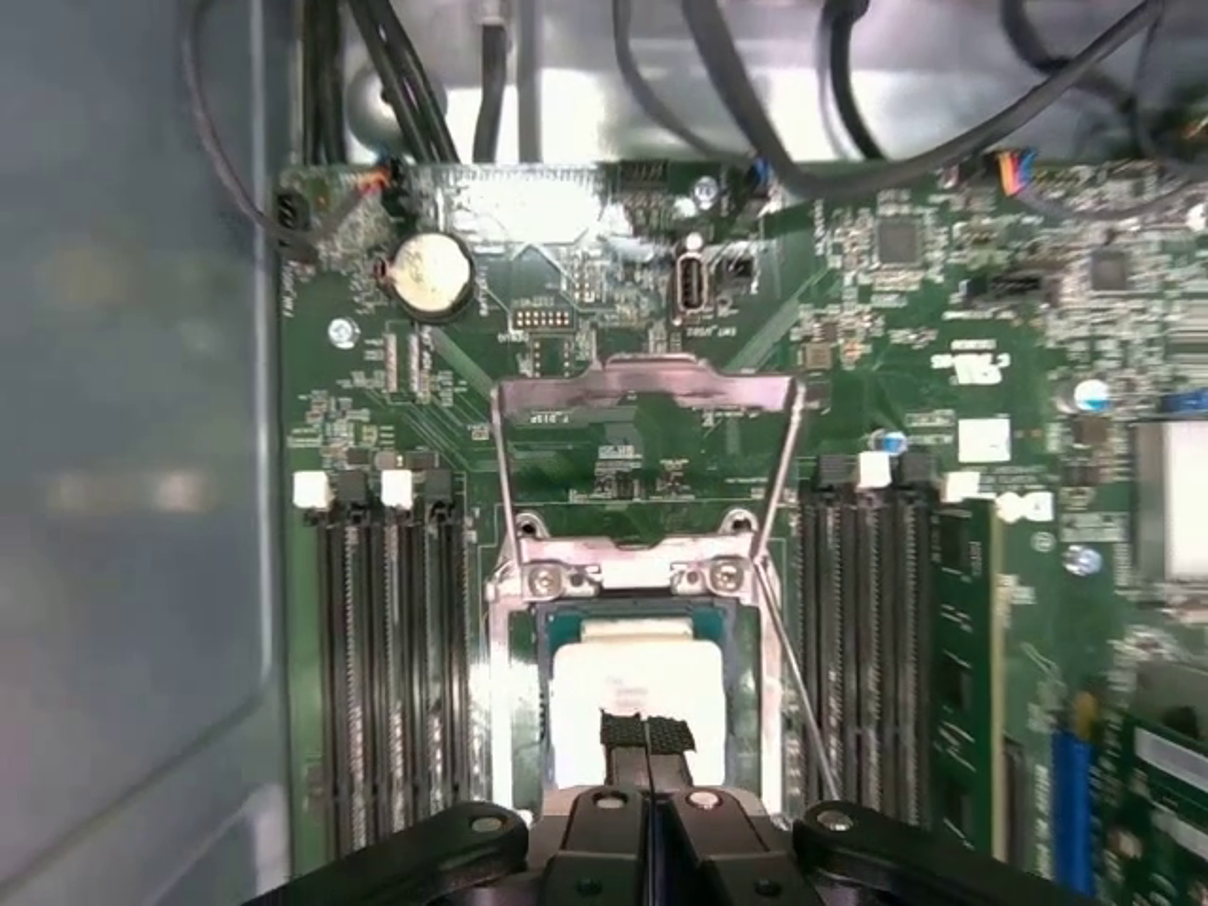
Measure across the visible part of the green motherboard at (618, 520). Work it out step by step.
True size ≈ 23.3 cm
Endpoints: (285, 516), (1176, 527)
Size in pixels = √((1176 − 285)² + (527 − 516)²) = 891 px
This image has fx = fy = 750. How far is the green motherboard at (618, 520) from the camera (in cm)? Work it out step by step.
Depth = focal length × true size / size in pixels = 750 × 23.3 / 891 = 19.6 cm
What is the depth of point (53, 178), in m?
0.115
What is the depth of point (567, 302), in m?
0.197
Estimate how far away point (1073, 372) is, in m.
0.201
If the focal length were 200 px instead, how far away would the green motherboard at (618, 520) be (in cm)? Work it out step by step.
Depth = focal length × true size / size in pixels = 200 × 23.3 / 891 = 5.2 cm
